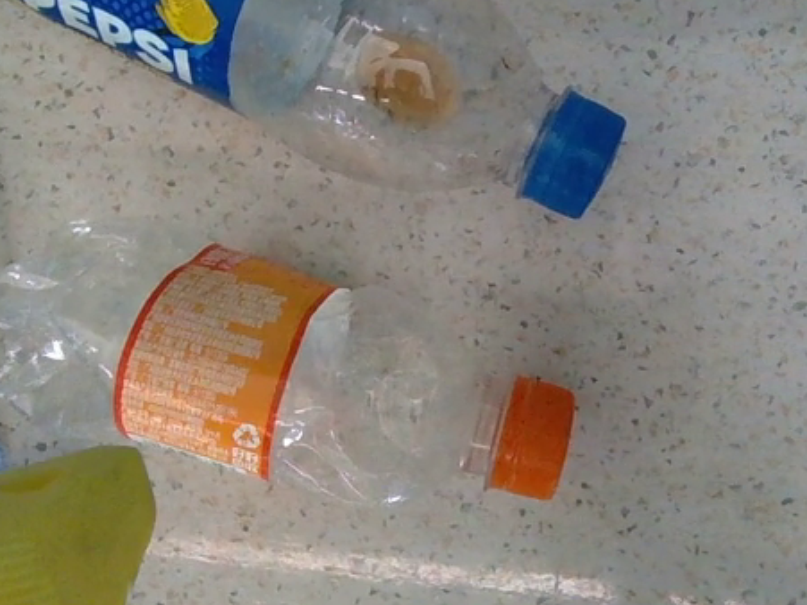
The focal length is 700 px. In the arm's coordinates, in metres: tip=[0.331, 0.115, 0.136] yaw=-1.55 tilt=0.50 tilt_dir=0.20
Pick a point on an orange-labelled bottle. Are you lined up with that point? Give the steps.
Orange-labelled bottle: pixel (294, 394)
Where the gripper would land: (532, 346)
Gap right in the image ≈ -0.054 m
Gap up in the image ≈ -0.005 m
Image right, in the arm's axes = (cos(yaw), sin(yaw)) = (cos(-1.55), sin(-1.55)) = (0.021, -1.000)
Image up, in the arm's axes = (-sin(yaw), cos(yaw)) = (1.000, 0.021)
Move = gap right × image right + gap up × image up = -0.054 × (0.021, -1.000) + (-0.005) × (1.000, 0.021) = (-0.006, 0.054) m
Target = tip + move = (0.331, 0.115) + (-0.006, 0.054) = (0.325, 0.169) m
Length of the move = √((-0.006)² + 0.054²) = 0.054 m
Lined up (within 0.02 m)? 0.054 ≥ 0.02, so no
